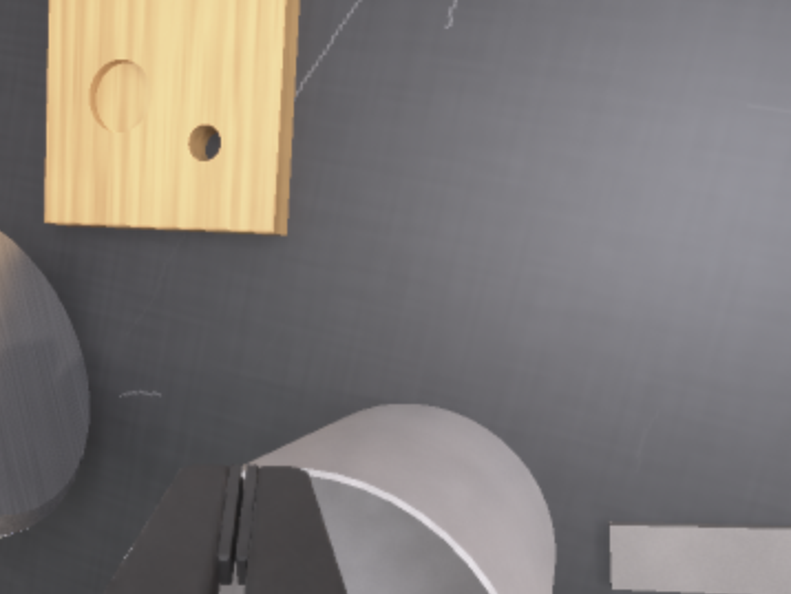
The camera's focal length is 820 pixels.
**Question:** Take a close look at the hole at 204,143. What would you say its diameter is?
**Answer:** About 9 millimeters.

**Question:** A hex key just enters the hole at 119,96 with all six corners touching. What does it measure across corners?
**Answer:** About 19 millimeters.

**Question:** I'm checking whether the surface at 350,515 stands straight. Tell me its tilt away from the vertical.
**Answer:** About 90°.

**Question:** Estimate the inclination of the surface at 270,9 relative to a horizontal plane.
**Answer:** About 1°.

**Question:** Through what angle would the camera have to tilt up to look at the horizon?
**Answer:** About 77°.

